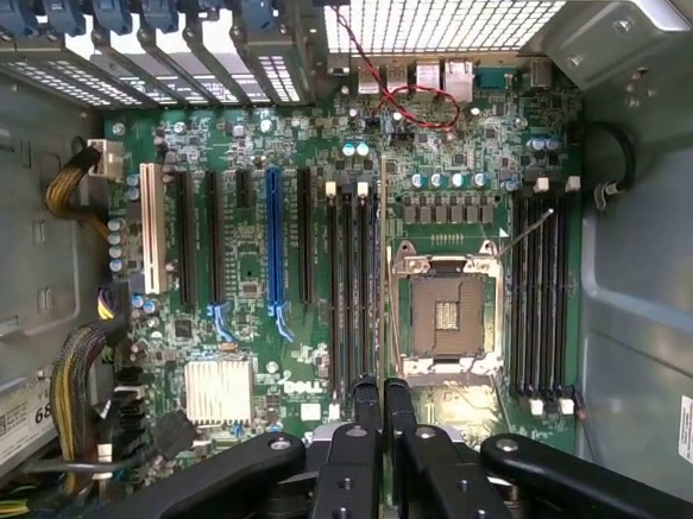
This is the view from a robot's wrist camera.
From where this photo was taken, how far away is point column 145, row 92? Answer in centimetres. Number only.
27.7
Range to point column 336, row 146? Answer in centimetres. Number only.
31.4
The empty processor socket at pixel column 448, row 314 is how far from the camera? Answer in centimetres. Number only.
32.1
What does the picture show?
A black gripper reaches over a green Dell motherboard inside an open metal computer case.
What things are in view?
Motherboard, processor socket, memory slots, expansion slots, heatsink, cables, metal case, black gripper
